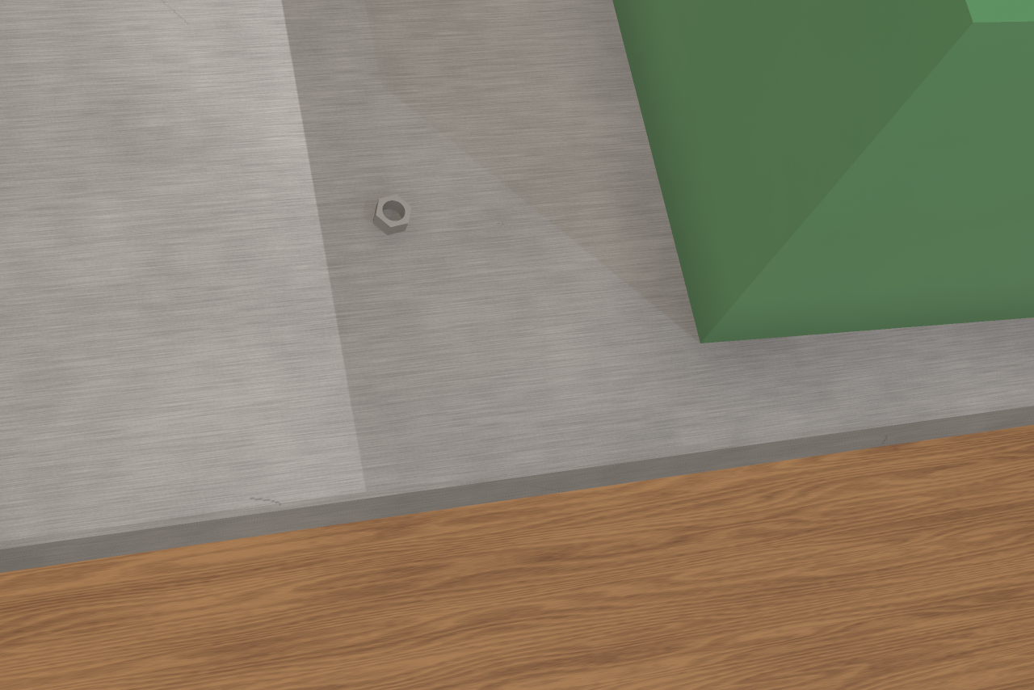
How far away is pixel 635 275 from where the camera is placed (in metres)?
0.699

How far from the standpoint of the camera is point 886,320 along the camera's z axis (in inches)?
28.01

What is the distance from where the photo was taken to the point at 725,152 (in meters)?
0.661

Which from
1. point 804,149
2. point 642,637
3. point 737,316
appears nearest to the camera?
point 804,149

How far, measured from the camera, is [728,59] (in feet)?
2.143

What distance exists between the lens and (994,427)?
0.744 m

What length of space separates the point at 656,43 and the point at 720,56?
0.060 meters

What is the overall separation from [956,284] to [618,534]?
69.9 centimetres

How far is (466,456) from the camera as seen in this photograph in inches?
25.49

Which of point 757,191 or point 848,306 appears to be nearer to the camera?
point 757,191

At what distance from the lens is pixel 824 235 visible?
24.44 inches

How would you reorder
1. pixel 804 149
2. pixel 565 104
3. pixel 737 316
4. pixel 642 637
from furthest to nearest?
pixel 642 637
pixel 565 104
pixel 737 316
pixel 804 149

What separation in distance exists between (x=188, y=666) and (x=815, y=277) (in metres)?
0.714

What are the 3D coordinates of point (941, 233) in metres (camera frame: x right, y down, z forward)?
(0.154, -0.040, 0.640)

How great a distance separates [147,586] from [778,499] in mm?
499

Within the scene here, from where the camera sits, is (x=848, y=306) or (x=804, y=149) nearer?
(x=804, y=149)

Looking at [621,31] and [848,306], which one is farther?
[621,31]

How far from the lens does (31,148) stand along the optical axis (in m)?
0.653

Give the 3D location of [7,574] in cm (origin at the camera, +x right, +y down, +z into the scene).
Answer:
(-35.3, 15.9, 122.6)

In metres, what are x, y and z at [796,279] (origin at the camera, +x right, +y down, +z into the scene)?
(0.103, -0.024, 0.653)

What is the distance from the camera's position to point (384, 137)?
0.696 meters

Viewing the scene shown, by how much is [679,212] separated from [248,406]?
19.1 centimetres

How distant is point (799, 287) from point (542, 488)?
0.123 meters
